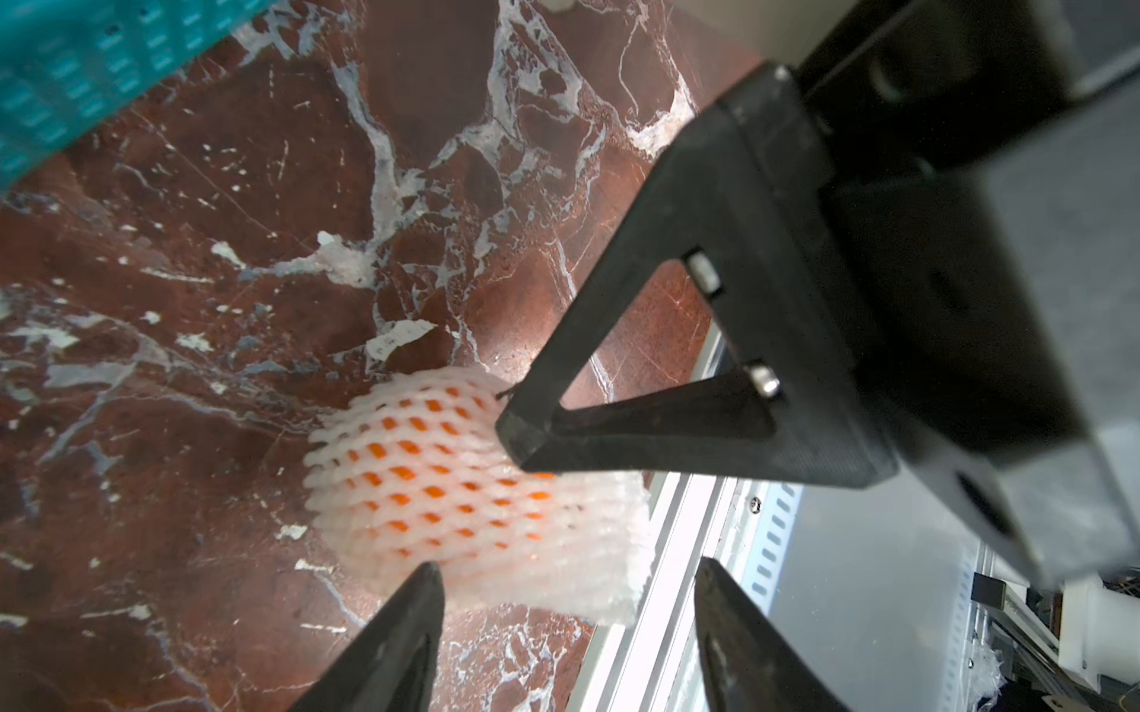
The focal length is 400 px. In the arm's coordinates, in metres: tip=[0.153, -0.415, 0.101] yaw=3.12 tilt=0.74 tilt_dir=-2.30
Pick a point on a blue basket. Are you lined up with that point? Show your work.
Blue basket: at (108, 38)
Where the gripper would land if lowered straight down: (536, 555)
Error right in the picture ~ -0.095 m
Error up in the picture ~ 0.117 m
Picture right, in the arm's axes = (cos(yaw), sin(yaw)) = (cos(3.12), sin(3.12)) = (-1.000, 0.022)
Picture up, in the arm's axes = (-sin(yaw), cos(yaw)) = (-0.022, -1.000)
Move = error right * picture right + error up * picture up = -0.095 * (-1.000, 0.022) + 0.117 * (-0.022, -1.000) = (0.092, -0.119) m
New position = tip + move = (0.153, -0.415) + (0.092, -0.119) = (0.245, -0.534) m
Distance to move = sqrt(0.092**2 + (-0.119)**2) = 0.150 m
Lined up (within 0.02 m)? 0.150 >= 0.02, so no
